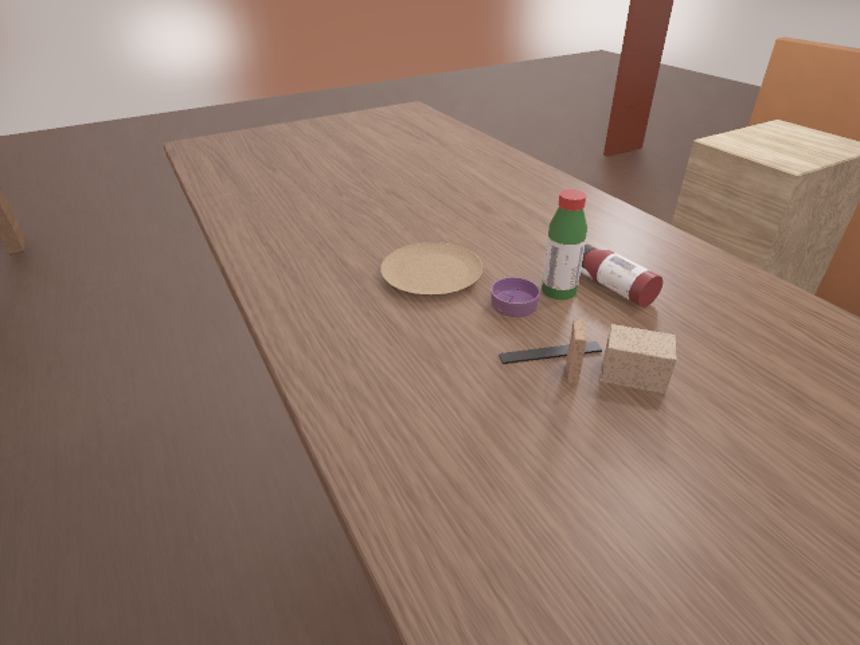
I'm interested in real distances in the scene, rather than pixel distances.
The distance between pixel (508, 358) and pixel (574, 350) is 8.0cm.
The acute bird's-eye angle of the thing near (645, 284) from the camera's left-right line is 57 deg.
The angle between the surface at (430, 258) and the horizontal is 1 deg.
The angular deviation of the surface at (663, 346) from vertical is 90 deg.
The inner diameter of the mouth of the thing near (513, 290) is 5.6cm.
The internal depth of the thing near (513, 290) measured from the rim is 1.7cm.
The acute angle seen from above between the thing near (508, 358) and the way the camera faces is 81 deg.
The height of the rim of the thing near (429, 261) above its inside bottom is 0.8cm.
